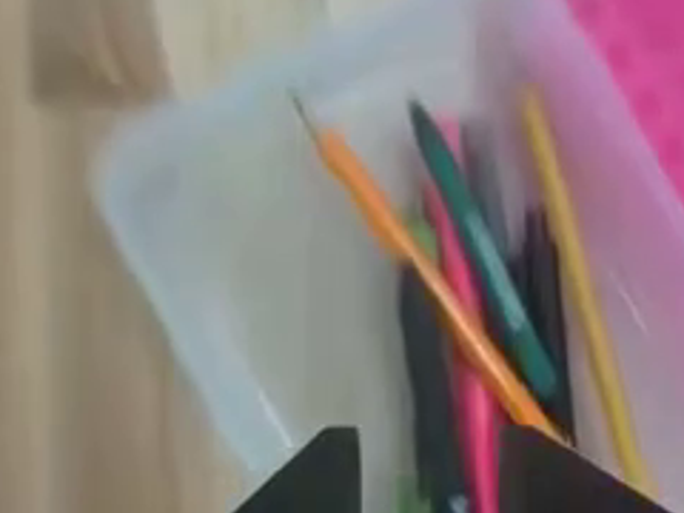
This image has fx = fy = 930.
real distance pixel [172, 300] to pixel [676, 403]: 6 inches
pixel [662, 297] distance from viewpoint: 10 inches
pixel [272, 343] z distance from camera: 10 inches
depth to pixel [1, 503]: 10 inches
